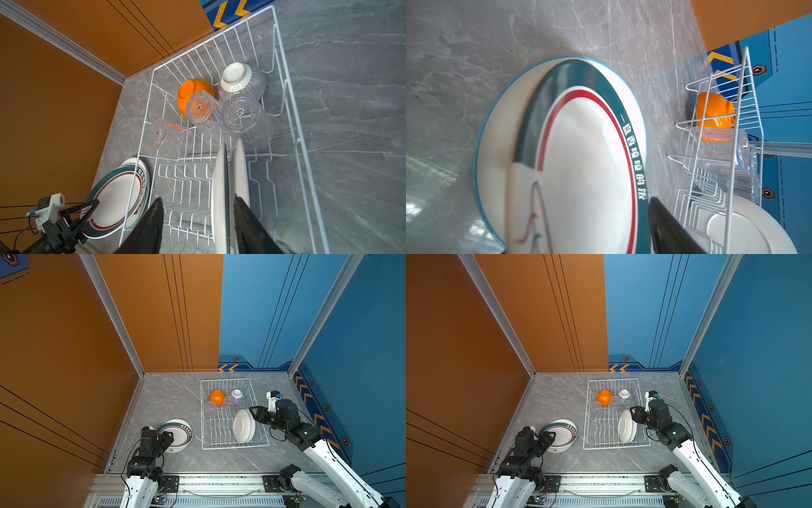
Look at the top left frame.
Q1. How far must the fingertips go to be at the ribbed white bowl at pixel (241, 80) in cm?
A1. 25.9 cm

